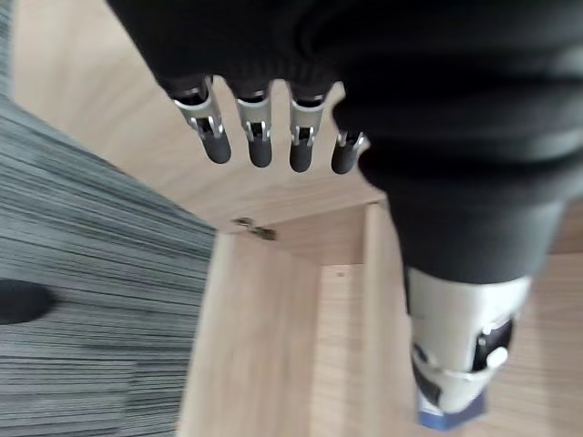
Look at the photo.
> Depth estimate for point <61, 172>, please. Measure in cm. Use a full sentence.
In camera coordinates, point <61, 172> has a depth of 50.0 cm.
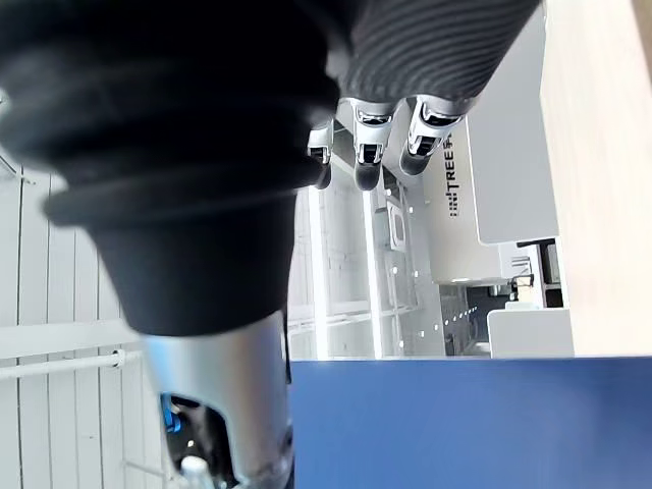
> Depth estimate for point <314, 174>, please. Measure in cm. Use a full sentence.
In camera coordinates, point <314, 174> has a depth of 6.8 cm.
